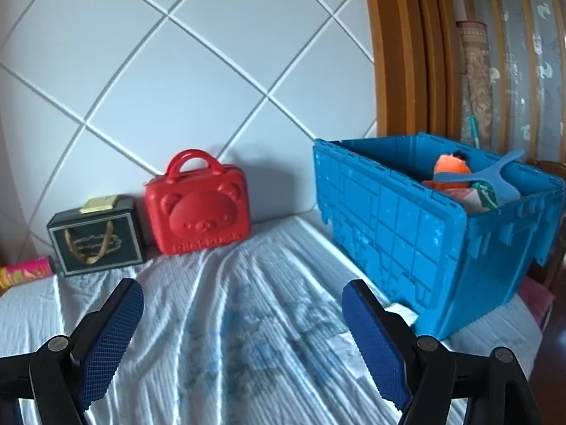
Operator: Pick the farther one: the bed at (200,354) or the dark gift box at (98,241).
Robot: The dark gift box.
Operator: Looking at the red bear-faced case at (196,212), how wide is it?
Robot: 28.3 centimetres.
Operator: I'd like the distance from the camera to the red bear-faced case at (196,212).
Robot: 78.8 centimetres.
Operator: Let me know the depth of the pink tube at (23,270).
Robot: 71.6 centimetres.
